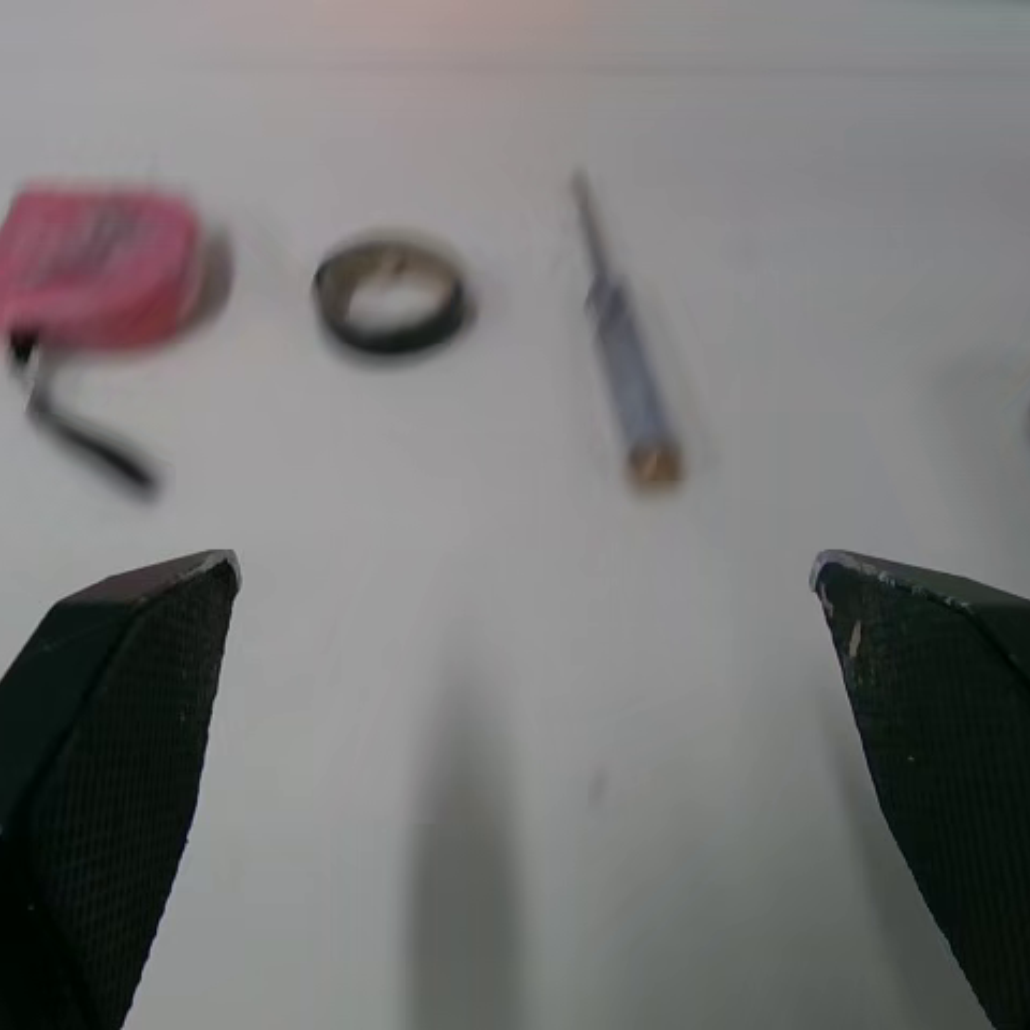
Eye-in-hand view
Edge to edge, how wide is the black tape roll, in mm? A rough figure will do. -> 44
